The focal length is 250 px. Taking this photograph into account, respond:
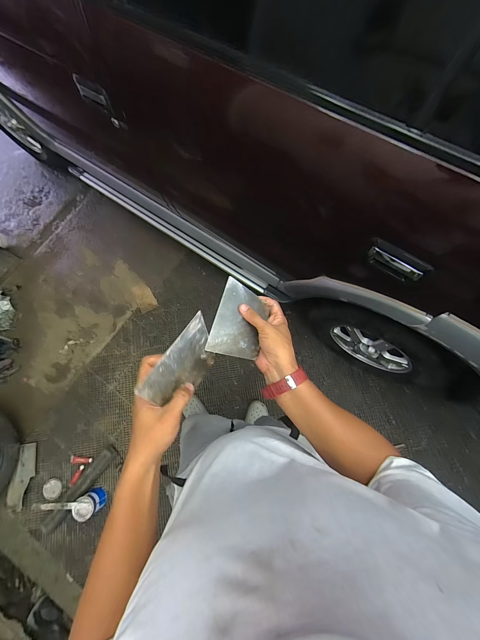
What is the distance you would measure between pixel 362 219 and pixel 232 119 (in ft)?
2.530

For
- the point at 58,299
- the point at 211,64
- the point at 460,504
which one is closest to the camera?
the point at 460,504

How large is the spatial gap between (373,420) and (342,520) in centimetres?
137.7

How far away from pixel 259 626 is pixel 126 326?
1.585 m

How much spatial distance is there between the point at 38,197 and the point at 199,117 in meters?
1.459

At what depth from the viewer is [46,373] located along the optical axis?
61.41 inches

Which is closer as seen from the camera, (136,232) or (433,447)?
(433,447)

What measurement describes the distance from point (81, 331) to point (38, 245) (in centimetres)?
71.1

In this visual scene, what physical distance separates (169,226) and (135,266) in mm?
409

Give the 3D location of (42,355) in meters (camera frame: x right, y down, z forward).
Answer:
(-1.228, 0.220, 1.567)

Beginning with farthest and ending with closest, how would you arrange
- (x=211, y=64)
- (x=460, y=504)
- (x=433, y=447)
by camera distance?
(x=433, y=447) > (x=211, y=64) > (x=460, y=504)

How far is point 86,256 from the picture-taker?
1.727 meters

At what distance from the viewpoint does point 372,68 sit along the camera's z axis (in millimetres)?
1241

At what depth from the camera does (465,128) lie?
76.0 cm

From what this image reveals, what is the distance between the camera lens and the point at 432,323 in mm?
688

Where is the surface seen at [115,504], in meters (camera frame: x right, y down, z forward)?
(-0.162, 0.240, 0.328)

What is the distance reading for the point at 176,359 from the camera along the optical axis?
364mm

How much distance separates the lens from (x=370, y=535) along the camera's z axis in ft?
0.741

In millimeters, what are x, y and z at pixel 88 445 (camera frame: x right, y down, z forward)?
(-842, 699, 1405)

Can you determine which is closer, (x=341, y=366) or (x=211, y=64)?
(x=211, y=64)

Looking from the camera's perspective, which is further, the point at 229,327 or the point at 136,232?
the point at 136,232

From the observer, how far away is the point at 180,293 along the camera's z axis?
1.625 m

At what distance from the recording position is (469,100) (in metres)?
0.761
